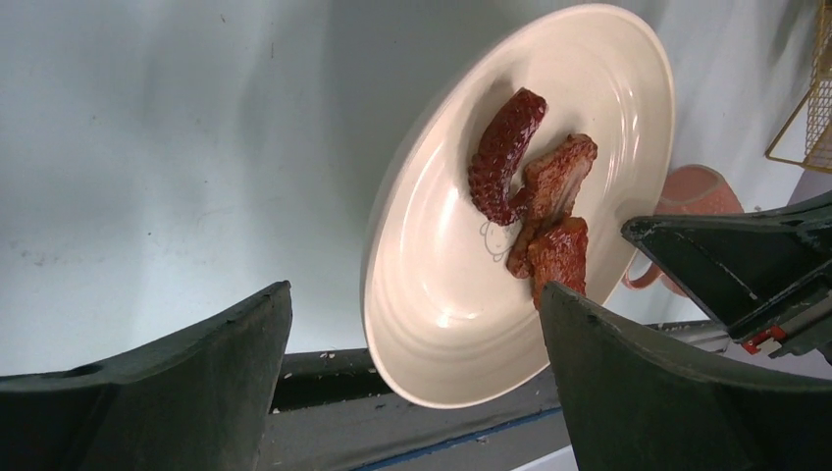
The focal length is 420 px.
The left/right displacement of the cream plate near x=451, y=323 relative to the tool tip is 1.9 centimeters to the right.
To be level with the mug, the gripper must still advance 16.5 centimeters.
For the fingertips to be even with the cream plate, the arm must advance 2.5 centimeters.
